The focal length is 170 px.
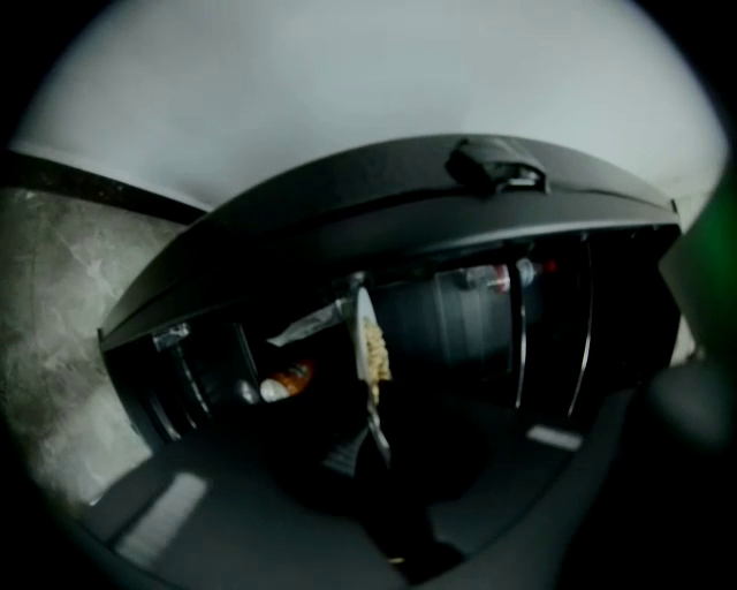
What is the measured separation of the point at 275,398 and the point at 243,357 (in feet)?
0.274

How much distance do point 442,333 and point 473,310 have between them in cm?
8.2

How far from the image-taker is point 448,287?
32.8cm

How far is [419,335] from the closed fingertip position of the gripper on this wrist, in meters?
0.255

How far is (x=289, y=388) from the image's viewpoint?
0.233m

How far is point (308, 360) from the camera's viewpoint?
312 mm

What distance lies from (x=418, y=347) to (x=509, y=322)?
0.220m

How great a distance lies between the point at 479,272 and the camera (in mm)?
284

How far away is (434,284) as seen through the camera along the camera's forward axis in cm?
32.7

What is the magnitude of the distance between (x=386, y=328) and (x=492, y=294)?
23.7 cm

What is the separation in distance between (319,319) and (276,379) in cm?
18.4

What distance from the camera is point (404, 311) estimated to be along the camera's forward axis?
13.46 inches

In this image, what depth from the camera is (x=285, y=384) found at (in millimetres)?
232

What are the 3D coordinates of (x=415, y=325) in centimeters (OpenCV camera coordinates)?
(9.0, 6.1, 34.4)

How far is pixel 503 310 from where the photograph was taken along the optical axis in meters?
0.327

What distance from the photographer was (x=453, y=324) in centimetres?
33.8

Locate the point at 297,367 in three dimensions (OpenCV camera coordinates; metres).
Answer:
(-0.126, 0.124, 0.275)

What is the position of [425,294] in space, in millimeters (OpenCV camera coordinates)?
(108, -2, 333)

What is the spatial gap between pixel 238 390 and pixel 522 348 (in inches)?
15.77
